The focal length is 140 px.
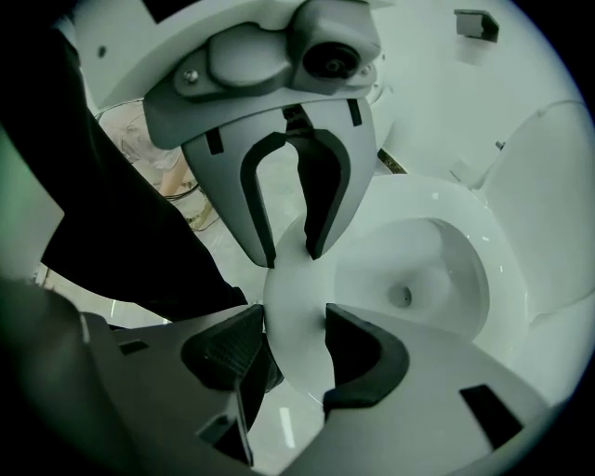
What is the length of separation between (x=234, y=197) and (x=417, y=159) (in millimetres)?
1087

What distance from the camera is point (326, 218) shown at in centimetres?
11.1

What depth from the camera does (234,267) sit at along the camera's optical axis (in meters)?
0.587

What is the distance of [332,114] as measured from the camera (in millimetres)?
70

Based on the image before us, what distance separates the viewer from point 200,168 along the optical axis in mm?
67

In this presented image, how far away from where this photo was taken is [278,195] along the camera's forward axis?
0.788 m

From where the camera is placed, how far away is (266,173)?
3.052 ft

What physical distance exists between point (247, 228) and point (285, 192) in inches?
29.16

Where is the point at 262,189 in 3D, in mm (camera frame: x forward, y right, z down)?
(833, -210, -288)

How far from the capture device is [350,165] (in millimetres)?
92

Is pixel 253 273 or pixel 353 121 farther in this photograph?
pixel 253 273

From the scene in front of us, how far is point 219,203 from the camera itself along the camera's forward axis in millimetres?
83

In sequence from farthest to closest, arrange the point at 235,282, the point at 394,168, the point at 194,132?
the point at 394,168 > the point at 235,282 > the point at 194,132

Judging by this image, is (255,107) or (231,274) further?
(231,274)

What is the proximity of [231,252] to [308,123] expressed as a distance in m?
0.649

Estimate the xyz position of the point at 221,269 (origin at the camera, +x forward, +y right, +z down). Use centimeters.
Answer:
(58.9, -34.2, 15.3)

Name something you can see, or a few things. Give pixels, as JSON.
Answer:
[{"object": "bowl", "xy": [418, 279]}]

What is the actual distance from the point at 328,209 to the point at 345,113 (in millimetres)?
69
